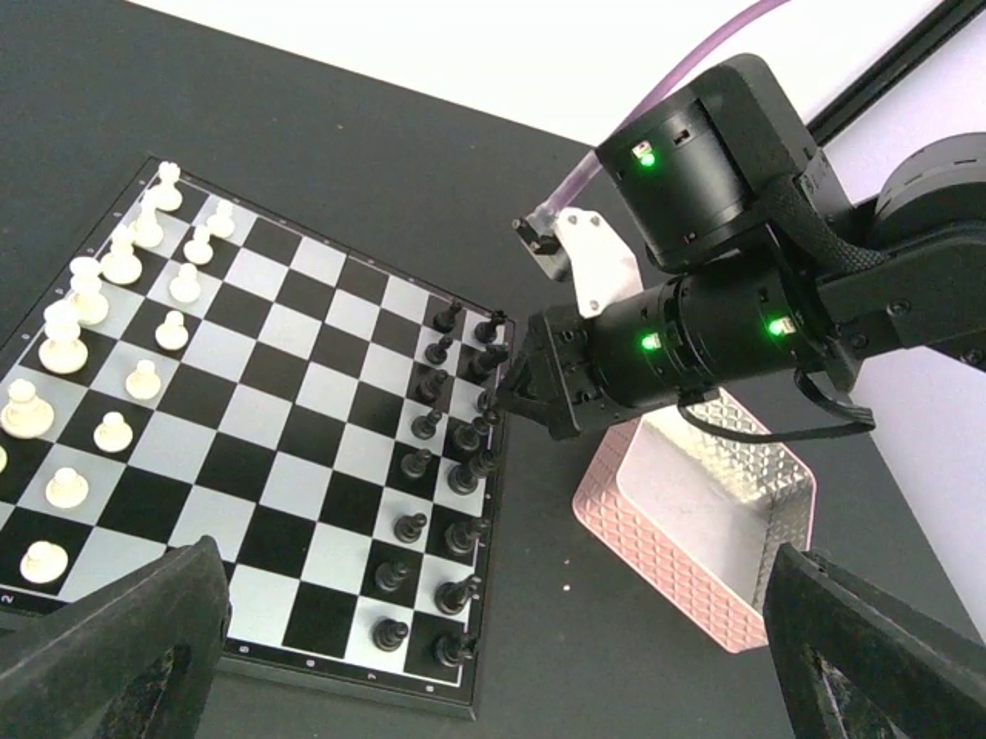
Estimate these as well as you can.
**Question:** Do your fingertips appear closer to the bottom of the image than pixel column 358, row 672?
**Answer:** no

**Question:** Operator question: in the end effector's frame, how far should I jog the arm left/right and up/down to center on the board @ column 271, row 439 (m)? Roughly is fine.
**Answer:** left: 0.13, then down: 0.10

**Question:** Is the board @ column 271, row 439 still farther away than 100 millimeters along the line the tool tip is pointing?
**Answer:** yes

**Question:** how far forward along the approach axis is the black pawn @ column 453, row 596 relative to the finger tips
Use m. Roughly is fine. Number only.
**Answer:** 0.17

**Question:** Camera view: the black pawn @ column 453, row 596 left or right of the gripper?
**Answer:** left

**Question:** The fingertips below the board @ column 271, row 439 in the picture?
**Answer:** yes

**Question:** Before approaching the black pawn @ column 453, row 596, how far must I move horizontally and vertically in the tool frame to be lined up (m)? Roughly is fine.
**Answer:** left: 0.03, then down: 0.18

